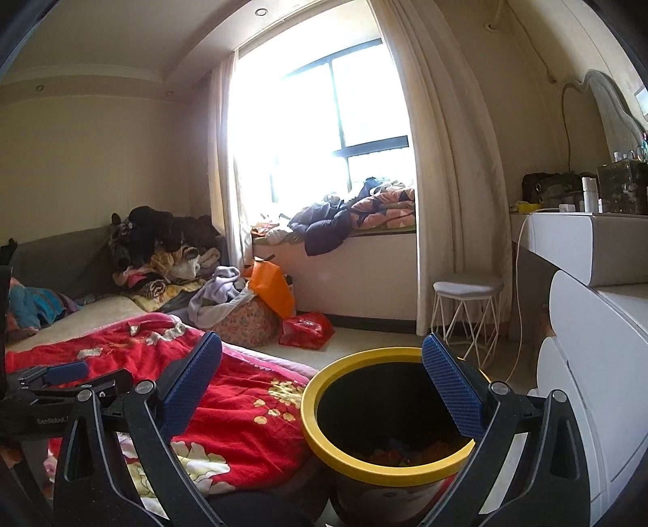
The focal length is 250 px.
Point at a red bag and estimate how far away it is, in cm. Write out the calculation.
Pixel: (308, 328)
Edges: (282, 326), (333, 334)
Size in the image = sqrt((333 - 282)**2 + (334 - 326)**2) = 52 px
Physical size ~ 34.4 cm
Distance = focal length * physical size / size in the image = 250 * 34.4 / 52 = 165.4 cm
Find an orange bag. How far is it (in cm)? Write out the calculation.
Pixel: (271, 292)
Edges: (252, 267), (295, 307)
Size in the image = sqrt((295 - 252)**2 + (307 - 267)**2) = 59 px
Physical size ~ 40.5 cm
Distance = focal length * physical size / size in the image = 250 * 40.5 / 59 = 171.6 cm
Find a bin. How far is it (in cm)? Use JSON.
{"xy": [389, 422], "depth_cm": 38.4}
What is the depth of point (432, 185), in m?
1.089
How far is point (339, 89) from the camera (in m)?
2.037
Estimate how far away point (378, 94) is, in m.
1.870
